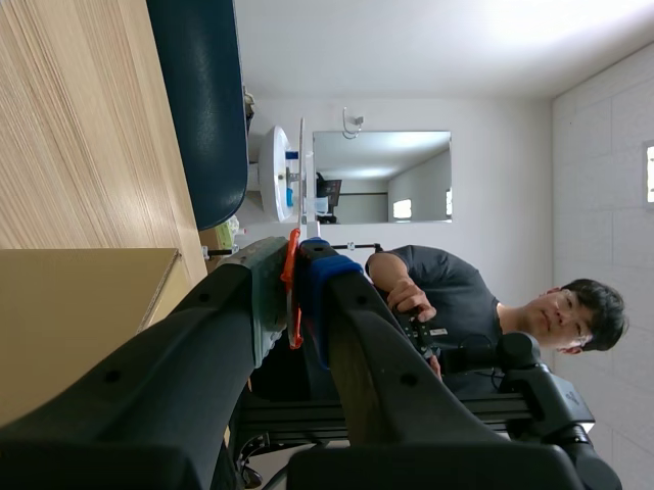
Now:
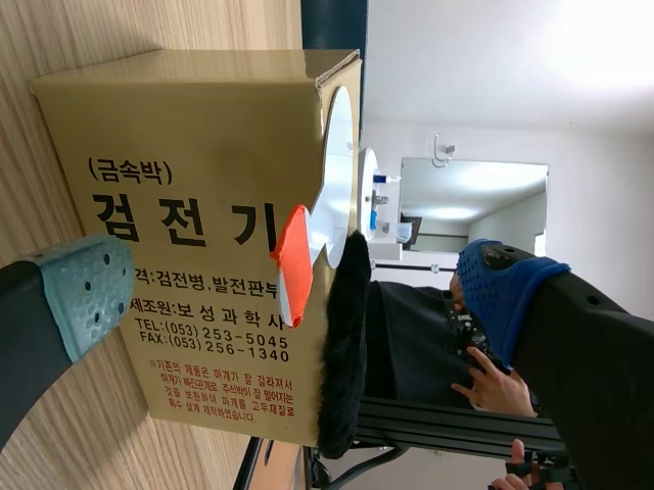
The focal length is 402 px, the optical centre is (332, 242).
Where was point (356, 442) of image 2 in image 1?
[281, 445]
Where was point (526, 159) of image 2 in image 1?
[431, 125]
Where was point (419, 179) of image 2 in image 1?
[332, 150]
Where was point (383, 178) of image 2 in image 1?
[295, 154]
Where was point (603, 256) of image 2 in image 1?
[503, 211]
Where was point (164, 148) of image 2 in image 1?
out of view
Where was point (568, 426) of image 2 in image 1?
on the gripper
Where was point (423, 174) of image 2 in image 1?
[337, 142]
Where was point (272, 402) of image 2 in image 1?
out of view
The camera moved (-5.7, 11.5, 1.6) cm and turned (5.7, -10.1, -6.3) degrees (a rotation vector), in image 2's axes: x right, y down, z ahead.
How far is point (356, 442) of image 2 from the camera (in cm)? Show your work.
Same point in image 1: (281, 445)
Lens distortion: small
Without the rotation = (281, 445) rotated by (-5.7, 10.1, 6.3) degrees = (326, 492)
Parallax in y = 492 − 442 = 50 px
Pixels from centre = 492 − 242 = 250 px
Depth = (focal length × move down − pixels from centre × move ahead) ÷ parallax = (402 × 11.5 − 250 × 1.6) ÷ 50 = (4623 − 400) ÷ 50 = 4223 ÷ 50 = 84.5 cm
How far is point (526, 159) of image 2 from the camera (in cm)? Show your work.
Same point in image 1: (431, 125)
Lens distortion: small
Without the rotation = (431, 125) rotated by (-5.7, 10.1, 6.3) degrees = (518, 177)
Parallax in y = 177 − 159 = 18 px
Pixels from centre = 177 − 242 = -65 px
Depth = (focal length × move down − pixels from centre × move ahead) ÷ parallax = (402 × 11.5 − (-65) × 1.6) ÷ 18 = (4623 − (-104)) ÷ 18 = 4727 ÷ 18 = 262.6 cm
